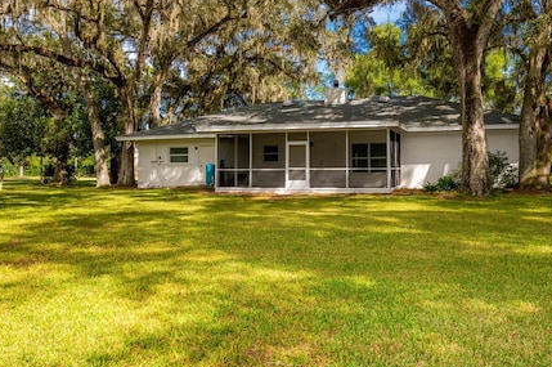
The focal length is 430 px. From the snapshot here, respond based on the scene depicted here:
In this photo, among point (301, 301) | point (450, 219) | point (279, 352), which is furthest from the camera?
point (450, 219)

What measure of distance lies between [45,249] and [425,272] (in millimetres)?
5234

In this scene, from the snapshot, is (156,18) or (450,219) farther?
(156,18)

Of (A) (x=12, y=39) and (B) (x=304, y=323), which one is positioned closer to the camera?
(B) (x=304, y=323)

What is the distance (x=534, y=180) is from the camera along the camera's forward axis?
14.5 metres

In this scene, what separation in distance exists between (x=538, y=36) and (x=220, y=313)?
1375cm

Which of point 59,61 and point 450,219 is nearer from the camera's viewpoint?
point 450,219

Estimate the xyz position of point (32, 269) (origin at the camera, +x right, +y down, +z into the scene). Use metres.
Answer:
(-2.74, 0.98, 5.16)

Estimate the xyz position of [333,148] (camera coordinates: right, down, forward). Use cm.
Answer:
(259, -153, 1866)

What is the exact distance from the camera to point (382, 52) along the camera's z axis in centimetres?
1749

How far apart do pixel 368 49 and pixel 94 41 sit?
1254 cm

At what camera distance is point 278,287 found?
13.5 feet

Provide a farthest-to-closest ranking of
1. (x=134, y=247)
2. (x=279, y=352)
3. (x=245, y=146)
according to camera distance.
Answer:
1. (x=245, y=146)
2. (x=134, y=247)
3. (x=279, y=352)

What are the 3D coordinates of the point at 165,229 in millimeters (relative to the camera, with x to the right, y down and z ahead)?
(-1982, 838, 8013)

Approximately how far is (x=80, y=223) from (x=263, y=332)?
725 cm

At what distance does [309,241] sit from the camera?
6537mm

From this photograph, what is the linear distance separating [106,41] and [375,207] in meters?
16.5

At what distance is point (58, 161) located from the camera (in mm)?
26135

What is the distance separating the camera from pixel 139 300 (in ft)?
12.7

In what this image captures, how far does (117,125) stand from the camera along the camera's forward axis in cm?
2596

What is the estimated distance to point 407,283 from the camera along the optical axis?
4.08 metres

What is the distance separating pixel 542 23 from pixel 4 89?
125ft

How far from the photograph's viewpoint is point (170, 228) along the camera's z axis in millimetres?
8153
